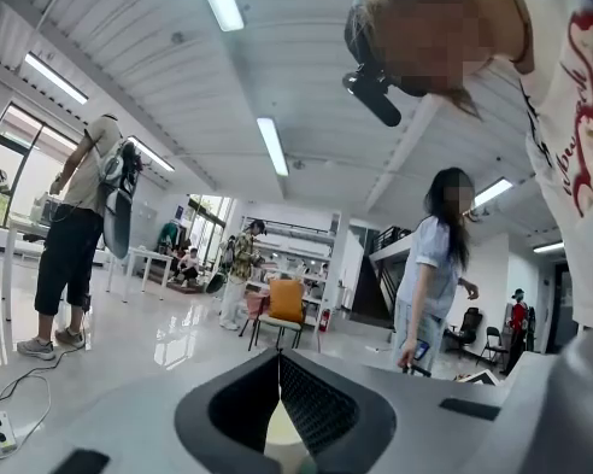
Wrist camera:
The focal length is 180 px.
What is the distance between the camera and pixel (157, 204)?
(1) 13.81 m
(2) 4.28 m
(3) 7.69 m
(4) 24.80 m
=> 2
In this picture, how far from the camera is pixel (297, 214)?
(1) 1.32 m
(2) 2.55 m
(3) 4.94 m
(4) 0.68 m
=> 3
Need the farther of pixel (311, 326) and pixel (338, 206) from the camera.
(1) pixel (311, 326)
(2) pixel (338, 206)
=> 2
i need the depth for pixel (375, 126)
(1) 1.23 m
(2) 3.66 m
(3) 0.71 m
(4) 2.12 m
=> 4
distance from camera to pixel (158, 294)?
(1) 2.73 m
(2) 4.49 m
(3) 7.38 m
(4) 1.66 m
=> 1
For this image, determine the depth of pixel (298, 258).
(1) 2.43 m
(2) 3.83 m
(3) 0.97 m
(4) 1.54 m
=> 2
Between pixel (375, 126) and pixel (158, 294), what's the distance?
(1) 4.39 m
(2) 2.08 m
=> 1
